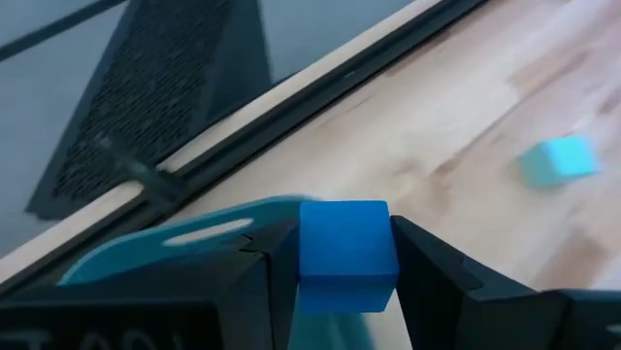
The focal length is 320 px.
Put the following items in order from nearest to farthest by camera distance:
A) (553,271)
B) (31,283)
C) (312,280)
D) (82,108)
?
(312,280) < (31,283) < (553,271) < (82,108)

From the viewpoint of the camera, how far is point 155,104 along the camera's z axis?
55.9 cm

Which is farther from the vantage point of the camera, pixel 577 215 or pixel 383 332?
pixel 577 215

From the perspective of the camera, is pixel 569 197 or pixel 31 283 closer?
pixel 31 283

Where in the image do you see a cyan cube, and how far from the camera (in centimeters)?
(555, 160), 22.6 centimeters

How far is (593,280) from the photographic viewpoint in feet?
0.745

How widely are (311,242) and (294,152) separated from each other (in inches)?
6.35

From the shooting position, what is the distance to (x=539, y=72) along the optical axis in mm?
289

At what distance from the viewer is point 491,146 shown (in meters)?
0.262

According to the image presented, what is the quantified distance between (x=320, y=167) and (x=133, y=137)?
1.403ft

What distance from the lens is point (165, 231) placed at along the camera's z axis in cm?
15.5

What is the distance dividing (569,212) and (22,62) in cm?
133.6

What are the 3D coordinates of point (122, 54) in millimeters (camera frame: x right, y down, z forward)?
(-365, -235, 595)

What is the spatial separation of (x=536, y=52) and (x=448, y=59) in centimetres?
8.7

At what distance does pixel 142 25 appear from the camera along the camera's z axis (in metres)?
0.620

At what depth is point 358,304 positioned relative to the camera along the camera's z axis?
107mm

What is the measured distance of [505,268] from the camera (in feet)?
0.748

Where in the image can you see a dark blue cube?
(344, 255)

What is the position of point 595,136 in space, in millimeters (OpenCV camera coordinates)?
(242, -36, 268)
